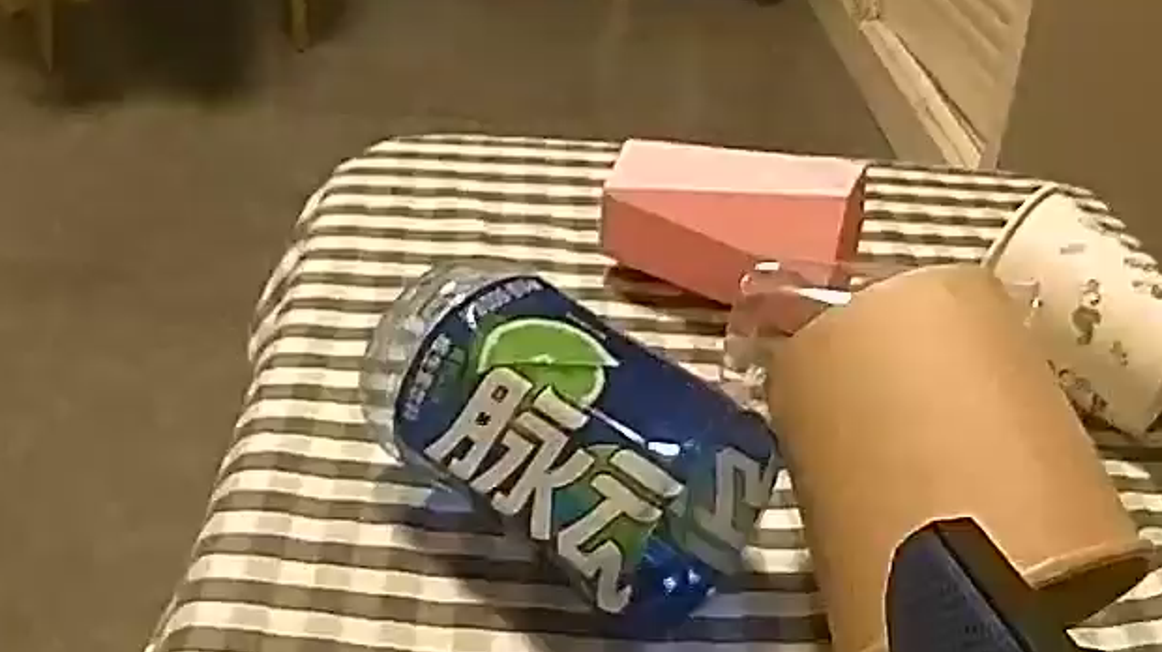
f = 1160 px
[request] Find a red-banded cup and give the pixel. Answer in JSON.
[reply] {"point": null}
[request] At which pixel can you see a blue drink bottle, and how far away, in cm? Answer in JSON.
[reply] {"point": [574, 443], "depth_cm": 28.6}
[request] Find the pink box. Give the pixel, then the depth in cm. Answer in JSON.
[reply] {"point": [737, 205], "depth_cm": 41.8}
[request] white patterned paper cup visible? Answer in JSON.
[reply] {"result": true}
